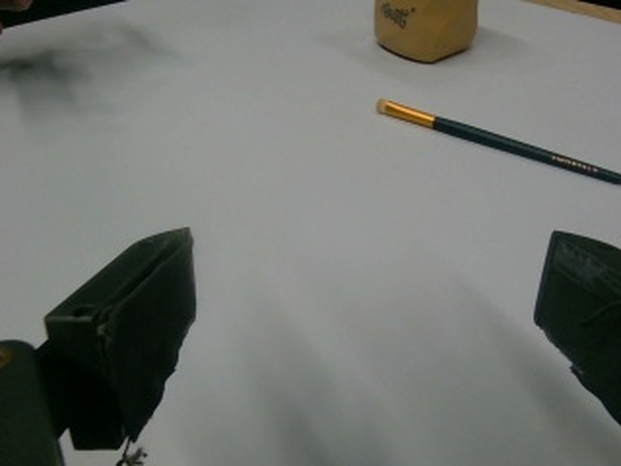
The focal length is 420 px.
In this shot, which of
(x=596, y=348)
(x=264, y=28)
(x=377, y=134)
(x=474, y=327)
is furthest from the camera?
(x=264, y=28)

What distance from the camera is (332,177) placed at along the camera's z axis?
23.9 cm

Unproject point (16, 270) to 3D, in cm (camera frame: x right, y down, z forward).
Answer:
(-14.3, 1.8, 20.9)

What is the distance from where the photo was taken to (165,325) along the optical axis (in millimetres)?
82

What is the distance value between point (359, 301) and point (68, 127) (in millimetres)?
259

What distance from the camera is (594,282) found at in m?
0.073

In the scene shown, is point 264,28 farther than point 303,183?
Yes

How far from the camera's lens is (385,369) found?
15.3 cm

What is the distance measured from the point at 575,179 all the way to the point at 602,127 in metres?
0.060

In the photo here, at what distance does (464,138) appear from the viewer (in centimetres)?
25.4

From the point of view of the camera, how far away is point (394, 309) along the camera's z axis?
6.76 inches

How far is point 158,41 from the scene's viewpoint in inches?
16.51

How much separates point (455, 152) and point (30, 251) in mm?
237

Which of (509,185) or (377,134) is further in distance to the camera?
(377,134)

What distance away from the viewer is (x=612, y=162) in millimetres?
226

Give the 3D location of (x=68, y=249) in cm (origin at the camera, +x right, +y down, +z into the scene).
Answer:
(-12.2, 0.8, 21.7)

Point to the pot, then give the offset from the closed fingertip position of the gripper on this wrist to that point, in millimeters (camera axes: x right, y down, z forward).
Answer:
[425, 28], offset (75, -160, 200)

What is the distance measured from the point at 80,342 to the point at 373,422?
10.5cm
